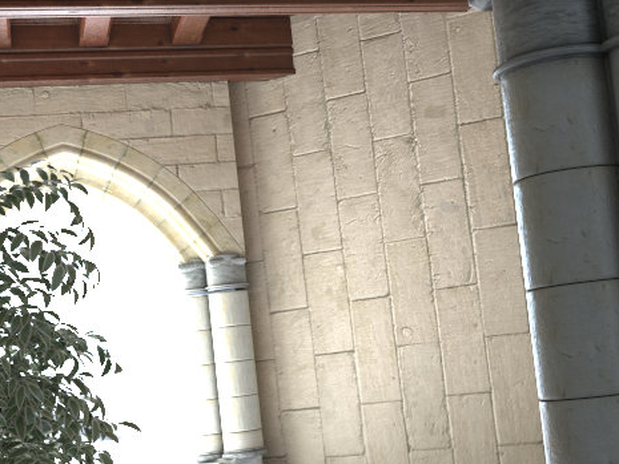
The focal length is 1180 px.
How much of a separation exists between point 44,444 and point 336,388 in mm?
4645

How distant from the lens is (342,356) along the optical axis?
7.77 m

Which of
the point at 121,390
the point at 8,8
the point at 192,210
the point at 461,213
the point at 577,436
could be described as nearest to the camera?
the point at 577,436

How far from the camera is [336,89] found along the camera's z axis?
311 inches

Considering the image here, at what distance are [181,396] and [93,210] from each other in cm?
165

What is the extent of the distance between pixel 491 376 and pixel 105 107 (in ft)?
10.0

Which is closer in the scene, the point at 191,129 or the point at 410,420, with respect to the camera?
the point at 410,420

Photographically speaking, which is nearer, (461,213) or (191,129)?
(461,213)

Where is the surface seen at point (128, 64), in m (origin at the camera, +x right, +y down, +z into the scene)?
(-1.16, -1.08, 7.83)

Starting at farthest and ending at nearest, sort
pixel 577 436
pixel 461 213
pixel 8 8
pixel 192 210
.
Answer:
pixel 192 210
pixel 461 213
pixel 8 8
pixel 577 436

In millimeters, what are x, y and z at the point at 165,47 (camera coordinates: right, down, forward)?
(-927, -1202, 7886)

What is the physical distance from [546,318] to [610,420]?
244mm

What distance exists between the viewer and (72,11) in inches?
250

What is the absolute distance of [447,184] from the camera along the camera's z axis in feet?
24.4

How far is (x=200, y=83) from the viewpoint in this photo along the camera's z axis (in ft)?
26.4

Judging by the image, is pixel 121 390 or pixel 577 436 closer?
pixel 577 436

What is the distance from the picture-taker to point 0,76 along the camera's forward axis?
25.1ft

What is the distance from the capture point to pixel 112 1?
20.8ft

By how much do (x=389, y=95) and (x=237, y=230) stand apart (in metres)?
1.36

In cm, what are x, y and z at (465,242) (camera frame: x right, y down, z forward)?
(98, 7, 735)

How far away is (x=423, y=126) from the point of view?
7.54 meters

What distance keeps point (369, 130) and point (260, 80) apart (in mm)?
910

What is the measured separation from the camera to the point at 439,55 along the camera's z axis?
295 inches
